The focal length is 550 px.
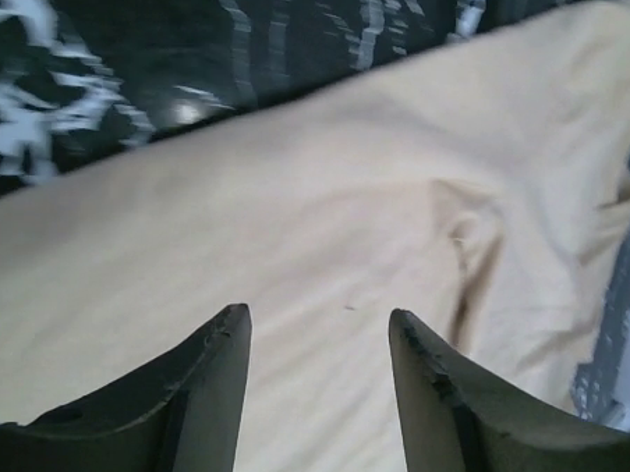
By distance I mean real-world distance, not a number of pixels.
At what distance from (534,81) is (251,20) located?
0.208m

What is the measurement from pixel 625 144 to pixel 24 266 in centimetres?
44.8

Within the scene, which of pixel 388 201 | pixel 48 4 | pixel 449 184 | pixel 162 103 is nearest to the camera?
pixel 48 4

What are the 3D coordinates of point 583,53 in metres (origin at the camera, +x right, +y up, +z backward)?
(0.179, 0.122, -0.359)

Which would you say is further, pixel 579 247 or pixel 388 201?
pixel 579 247

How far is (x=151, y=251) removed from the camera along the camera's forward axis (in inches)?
7.48

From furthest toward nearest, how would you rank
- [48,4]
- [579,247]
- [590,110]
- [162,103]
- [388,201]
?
[579,247] > [590,110] > [388,201] > [162,103] > [48,4]

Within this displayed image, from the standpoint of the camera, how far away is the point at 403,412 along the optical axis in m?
0.130

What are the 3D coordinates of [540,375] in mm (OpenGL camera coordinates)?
(198, -123, -469)

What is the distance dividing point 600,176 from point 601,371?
288 millimetres

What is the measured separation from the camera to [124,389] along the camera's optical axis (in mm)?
86

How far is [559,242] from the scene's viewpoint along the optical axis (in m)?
0.422

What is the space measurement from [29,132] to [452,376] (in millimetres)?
133

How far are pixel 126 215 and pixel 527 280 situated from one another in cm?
31.4

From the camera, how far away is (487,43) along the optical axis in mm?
287

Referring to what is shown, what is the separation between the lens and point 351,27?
0.225 m

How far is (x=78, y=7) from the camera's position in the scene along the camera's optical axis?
156 mm

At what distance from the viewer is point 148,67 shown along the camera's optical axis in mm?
174

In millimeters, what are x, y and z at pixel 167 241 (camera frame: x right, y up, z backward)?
(-52, -2, -193)

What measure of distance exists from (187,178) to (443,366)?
0.124m

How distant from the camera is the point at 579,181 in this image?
40.9 centimetres

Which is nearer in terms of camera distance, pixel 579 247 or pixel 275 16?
pixel 275 16

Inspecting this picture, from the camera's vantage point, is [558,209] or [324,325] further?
[558,209]
